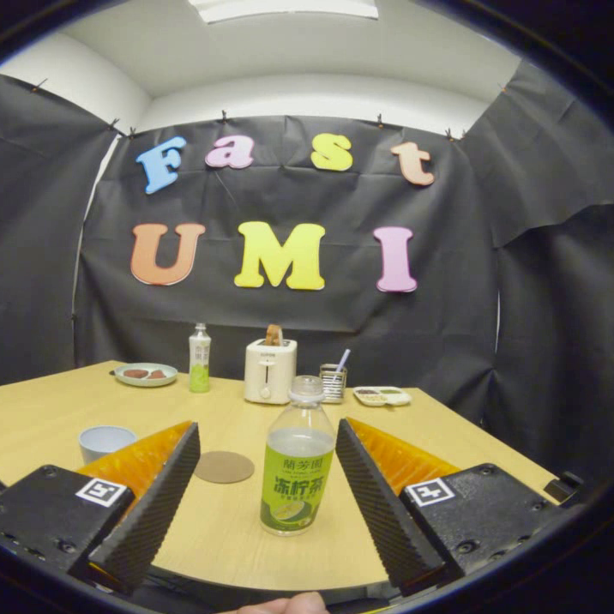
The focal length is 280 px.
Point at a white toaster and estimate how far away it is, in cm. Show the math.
Pixel: (269, 370)
Edge pixels: (244, 370), (294, 372)
Size in the image = sqrt((294 - 244)^2 + (372 - 370)^2) = 50 px
Real size: about 12.0 cm
Distance from the camera = focal length * real size / size in the image = 280 * 12.0 / 50 = 67.2 cm
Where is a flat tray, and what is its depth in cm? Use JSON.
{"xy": [382, 395], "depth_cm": 66.3}
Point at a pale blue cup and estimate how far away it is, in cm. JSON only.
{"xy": [105, 442], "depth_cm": 24.4}
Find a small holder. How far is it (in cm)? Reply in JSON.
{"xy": [333, 382], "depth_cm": 65.3}
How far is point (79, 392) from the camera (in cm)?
55.9
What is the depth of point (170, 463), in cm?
9.7
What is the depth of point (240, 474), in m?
0.322
